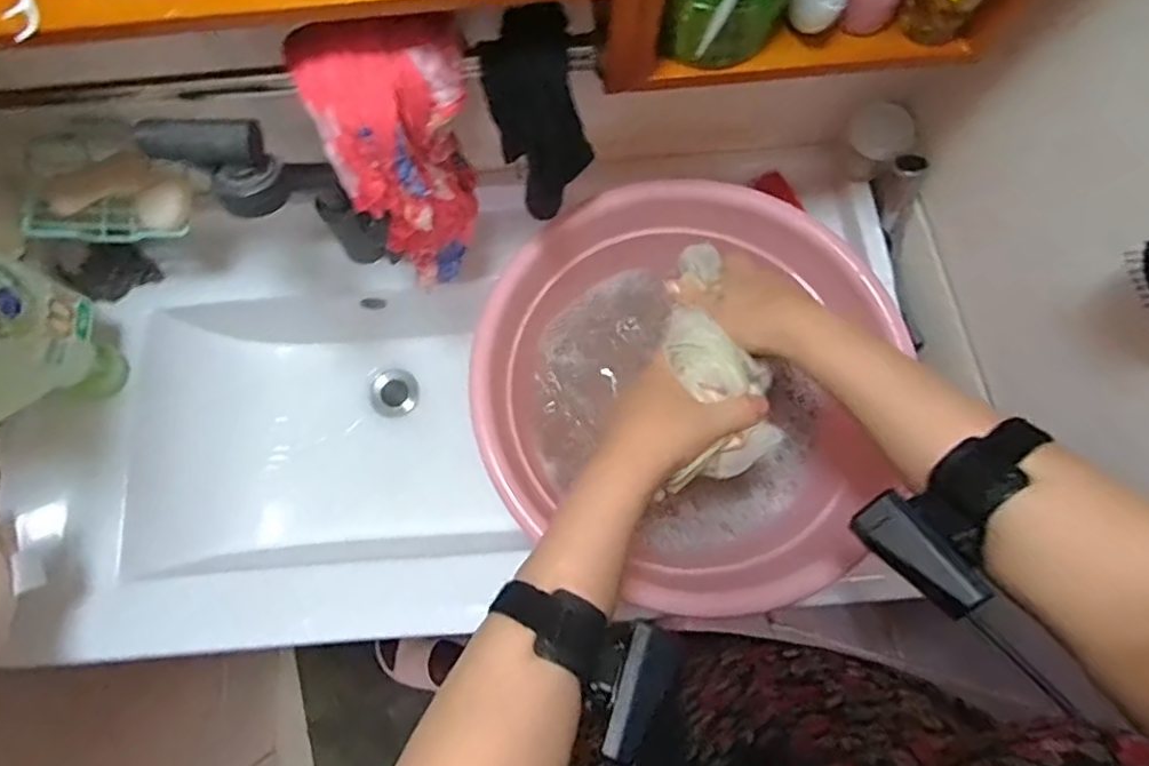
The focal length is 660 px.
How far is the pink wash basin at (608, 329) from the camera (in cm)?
61.3
